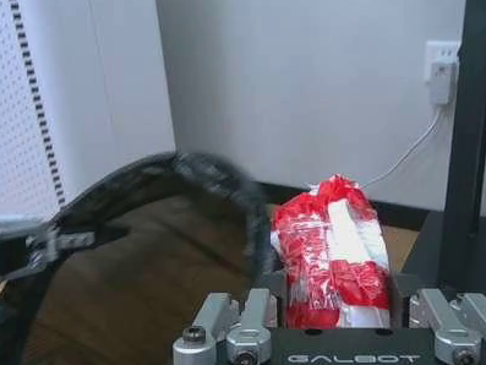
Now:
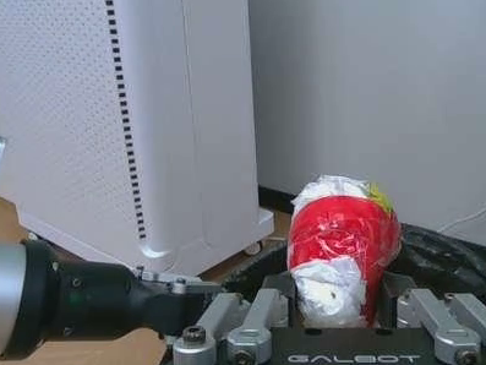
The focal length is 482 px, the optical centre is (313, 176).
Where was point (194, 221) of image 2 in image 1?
hidden
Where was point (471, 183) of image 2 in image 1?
[378, 146]
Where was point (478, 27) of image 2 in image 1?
[373, 3]
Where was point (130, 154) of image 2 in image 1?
[46, 141]
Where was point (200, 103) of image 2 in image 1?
[113, 86]
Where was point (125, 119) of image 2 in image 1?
[37, 106]
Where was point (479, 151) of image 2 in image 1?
[382, 117]
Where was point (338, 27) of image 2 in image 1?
[244, 7]
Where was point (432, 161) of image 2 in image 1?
[342, 129]
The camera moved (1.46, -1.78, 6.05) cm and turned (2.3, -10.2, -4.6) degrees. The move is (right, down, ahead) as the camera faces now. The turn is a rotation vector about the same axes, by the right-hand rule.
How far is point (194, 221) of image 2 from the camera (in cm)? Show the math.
Same point in image 1: hidden, so can't triangulate
Depth: about 91.3 cm
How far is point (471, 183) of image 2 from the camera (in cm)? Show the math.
Same point in image 1: (378, 146)
Lens distortion: small
With the camera's turn undone = (378, 146) rotated by (-2.3, 10.2, 4.6) degrees = (470, 174)
Disparity in y = 174 - 183 = -9 px, too small to triangulate
Depth: about 100.4 cm
